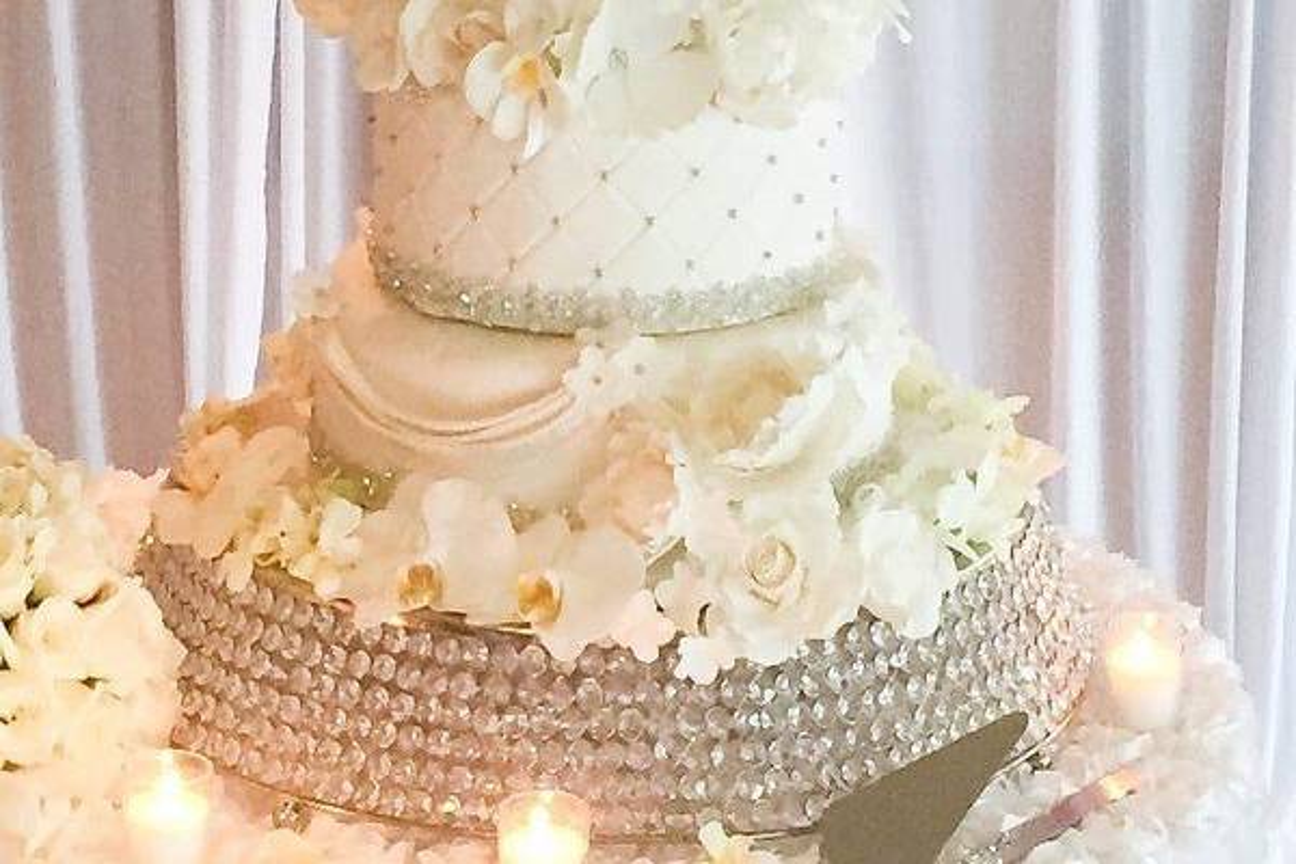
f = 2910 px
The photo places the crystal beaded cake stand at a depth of 1.49 meters.
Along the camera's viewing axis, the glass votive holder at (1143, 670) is 1.64 meters out.
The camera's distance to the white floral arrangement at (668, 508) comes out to 1.48 meters.
